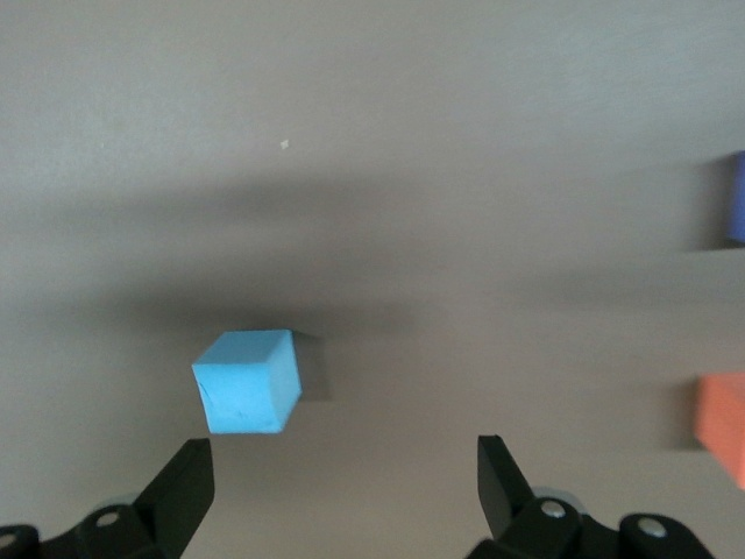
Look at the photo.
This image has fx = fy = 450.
Can you estimate how wide the blue block at (247, 375) actually is, in cm? Roughly is fine.
8 cm
Can you tell how far the orange block at (719, 416) is from the camera, in cm? Roughly is fine.
33 cm
